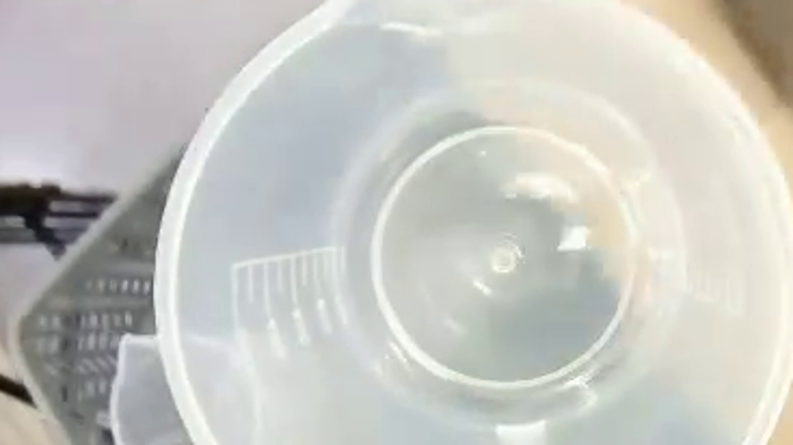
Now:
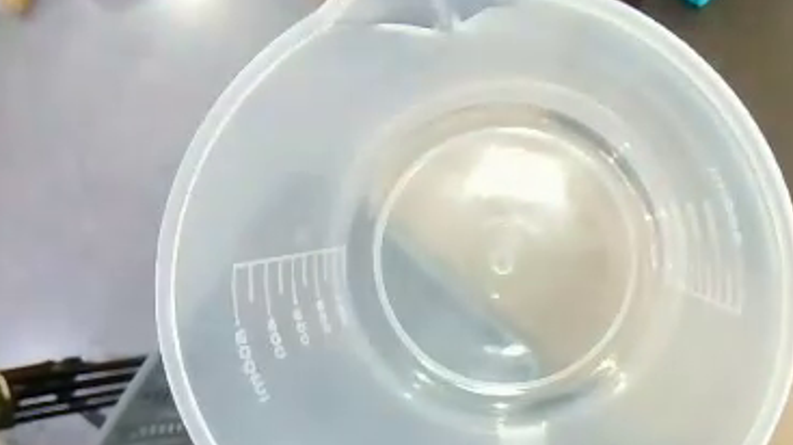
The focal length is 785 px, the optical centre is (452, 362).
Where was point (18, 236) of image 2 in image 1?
[21, 48]
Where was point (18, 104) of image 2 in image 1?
out of view
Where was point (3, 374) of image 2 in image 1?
out of view
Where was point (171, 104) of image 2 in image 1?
out of view
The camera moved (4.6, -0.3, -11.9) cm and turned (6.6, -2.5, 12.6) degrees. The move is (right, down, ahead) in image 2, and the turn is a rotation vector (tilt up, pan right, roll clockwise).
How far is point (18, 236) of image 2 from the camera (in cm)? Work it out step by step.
Match in image 1: (21, 48)
Lens distortion: too large to triangulate
Depth ≈ 183.8 cm
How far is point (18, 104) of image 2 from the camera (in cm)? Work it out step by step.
Match in image 1: out of view, so can't triangulate
Depth ≈ 182.5 cm
